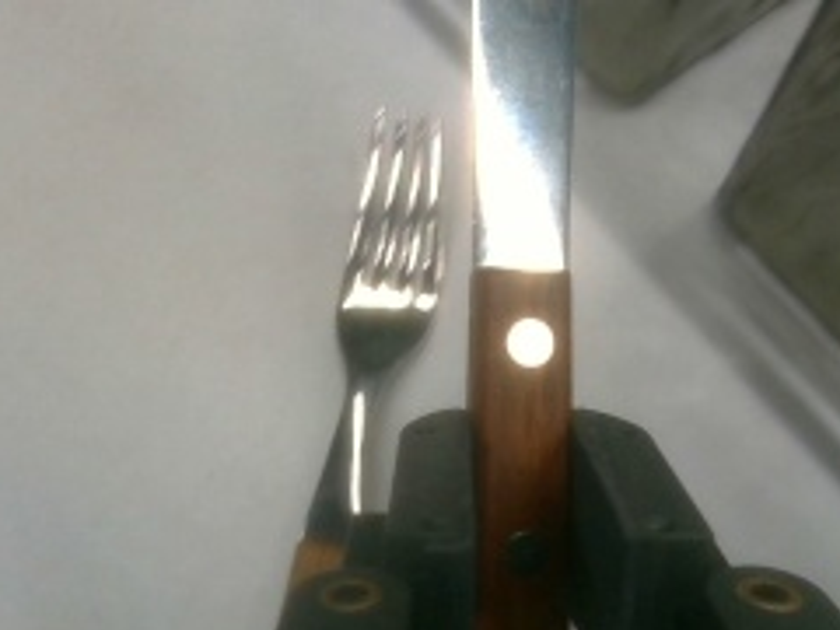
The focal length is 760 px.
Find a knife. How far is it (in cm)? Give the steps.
Position in the image: (516, 295)
Edges: (474, 419), (568, 419)
Size in pixels = 568 − 474 = 94 px
True size ≈ 1.0 cm
Depth = focal length × true size ÷ size in pixels = 760 × 1.0 ÷ 94 = 8.1 cm
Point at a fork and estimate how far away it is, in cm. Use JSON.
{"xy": [390, 285], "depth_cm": 19.3}
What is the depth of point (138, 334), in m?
0.19
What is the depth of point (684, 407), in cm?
18.3
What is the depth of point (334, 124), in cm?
20.7
